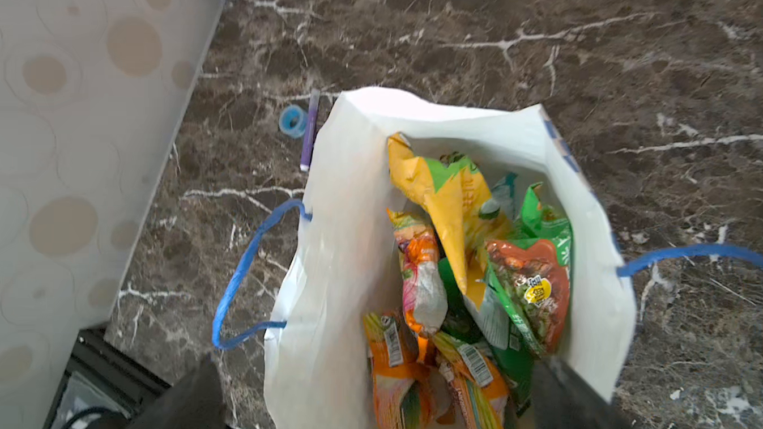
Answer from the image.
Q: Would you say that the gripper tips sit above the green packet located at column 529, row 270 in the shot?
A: No.
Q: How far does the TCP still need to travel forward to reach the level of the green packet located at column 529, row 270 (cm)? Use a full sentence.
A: The approach-axis offset between the TCP and the green packet located at column 529, row 270 is 19.4 centimeters.
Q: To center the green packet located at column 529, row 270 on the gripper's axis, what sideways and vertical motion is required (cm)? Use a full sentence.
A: The gripper should go 13.4 centimeters to the right and 14.2 centimeters down.
